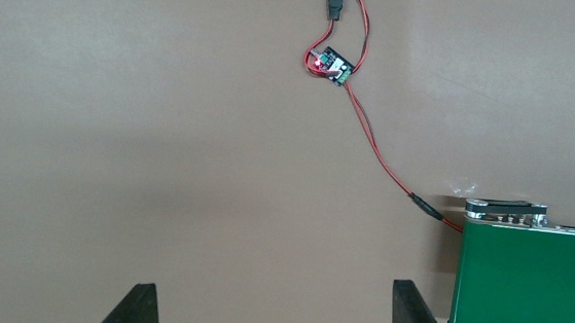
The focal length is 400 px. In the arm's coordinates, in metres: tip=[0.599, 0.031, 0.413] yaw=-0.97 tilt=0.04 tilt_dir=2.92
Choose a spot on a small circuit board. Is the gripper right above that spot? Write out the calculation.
Small circuit board: at (327, 61)
Spot straight below the gripper: (303, 150)
Offset right in the picture ≈ 0.036 m
Offset up in the picture ≈ 0.127 m
Picture right, in the arm's axes = (cos(yaw), sin(yaw)) = (cos(-0.97), sin(-0.97)) = (0.565, -0.825)
Picture up, in the arm's axes = (-sin(yaw), cos(yaw)) = (0.825, 0.565)
Move = offset right × picture right + offset up × picture up = 0.036 × (0.565, -0.825) + 0.127 × (0.825, 0.565) = (0.125, 0.042) m
Goal = tip + move = (0.599, 0.031) + (0.125, 0.042) = (0.724, 0.073) m
Length of the move = √(0.125² + 0.042²) = 0.132 m
Lined up (within 0.02 m)? 0.132 ≥ 0.02, so no
